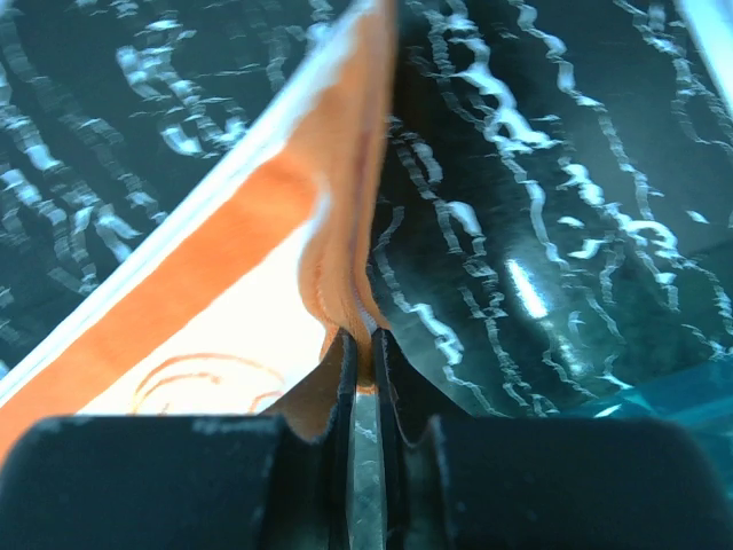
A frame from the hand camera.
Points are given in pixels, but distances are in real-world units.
* **direct distance the spot at pixel (124,99)–the spot at pixel (564,248):** 0.305 m
* **depth to the spot at pixel (302,59):** 0.270 m
* **dist the spot at pixel (460,358) to the spot at pixel (302,59):** 0.221 m
* **the spot at pixel (34,235) / the spot at pixel (630,372) distance:** 0.452 m
* **the spot at pixel (440,262) camera depth:** 0.297 m
* **camera range to the spot at pixel (564,248):** 0.280 m
* **the spot at pixel (124,99) depth from viewpoint:** 0.298 m
* **the spot at pixel (460,358) depth from viewpoint:** 0.318 m
